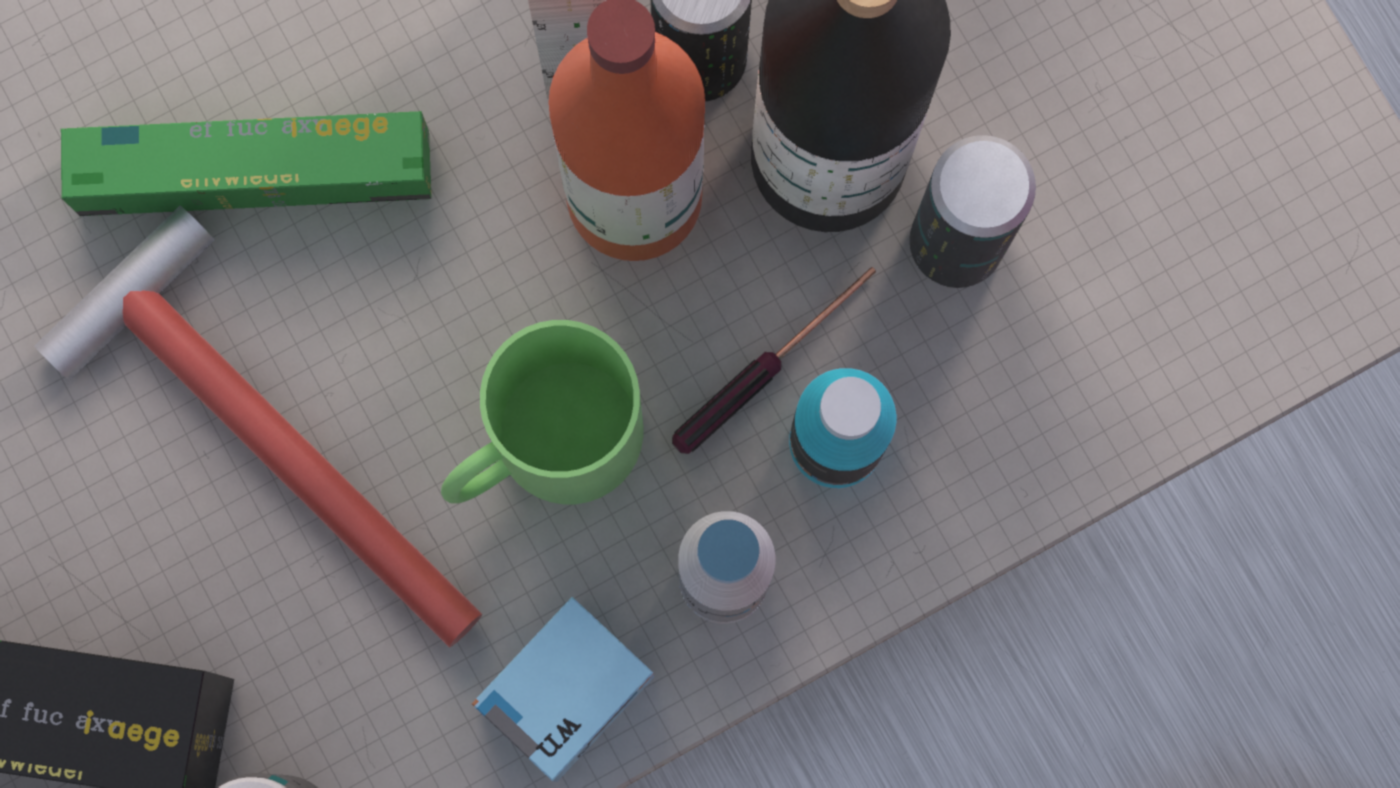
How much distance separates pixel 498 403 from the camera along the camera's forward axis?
1340mm

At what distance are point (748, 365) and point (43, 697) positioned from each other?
0.411 m

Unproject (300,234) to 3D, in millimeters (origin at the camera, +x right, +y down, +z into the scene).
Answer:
(-222, -89, 1396)

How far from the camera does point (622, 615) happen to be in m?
1.363

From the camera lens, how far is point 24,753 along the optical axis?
1.263 metres

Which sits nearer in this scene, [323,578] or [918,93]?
[918,93]

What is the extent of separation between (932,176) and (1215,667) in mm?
919

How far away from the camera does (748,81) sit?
4.632ft

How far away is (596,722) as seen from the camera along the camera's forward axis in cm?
130.5

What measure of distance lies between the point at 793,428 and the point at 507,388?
157mm

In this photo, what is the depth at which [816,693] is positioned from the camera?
2.062 meters

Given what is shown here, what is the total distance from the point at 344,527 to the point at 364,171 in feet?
0.633

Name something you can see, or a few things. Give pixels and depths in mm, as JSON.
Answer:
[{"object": "bottle", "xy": [842, 427], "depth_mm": 1256}]

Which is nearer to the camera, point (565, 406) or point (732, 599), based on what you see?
point (732, 599)

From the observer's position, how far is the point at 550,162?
1403 mm

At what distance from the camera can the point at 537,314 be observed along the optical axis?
54.70 inches

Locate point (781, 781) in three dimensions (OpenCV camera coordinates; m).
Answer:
(0.067, 0.317, 2.051)

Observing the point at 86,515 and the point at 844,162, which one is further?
the point at 86,515
